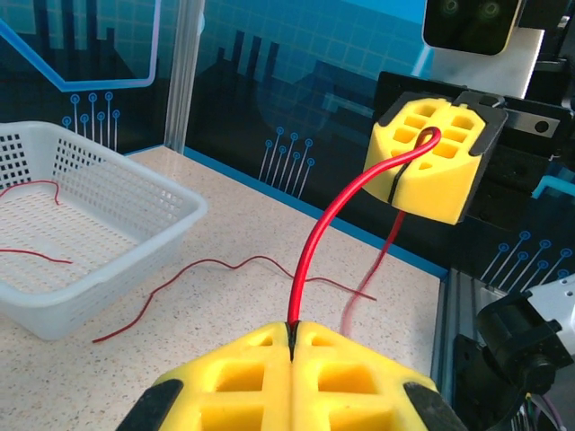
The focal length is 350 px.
Operator: Tell me the depth offset from the spot at (331, 366) to the spot at (208, 276).
A. 18 inches
B. 38 inches
Robot: A.
Operator: Guess how far the spot at (172, 198) is from the lens.
A. 42 inches
B. 20 inches
Robot: B.
Operator: Depth reading at the spot at (9, 236)?
A. 32 inches
B. 18 inches
Robot: B.
Operator: Between the spot at (331, 366) and the spot at (145, 155), what's the distance?
A. 14 inches
B. 9 inches
C. 21 inches
D. 32 inches
Robot: D.
Operator: Between the spot at (163, 263) and the spot at (145, 155), which is nearer the lens?
A. the spot at (145, 155)
B. the spot at (163, 263)
Robot: B.
Operator: Compute the depth of the spot at (474, 66) in camera coordinates.
A. 8 inches
B. 13 inches
C. 23 inches
Robot: A.
Operator: Distance from the spot at (9, 236) to the spot at (474, 66)?
A. 8 inches
B. 22 inches
C. 13 inches
D. 37 inches
Robot: B.
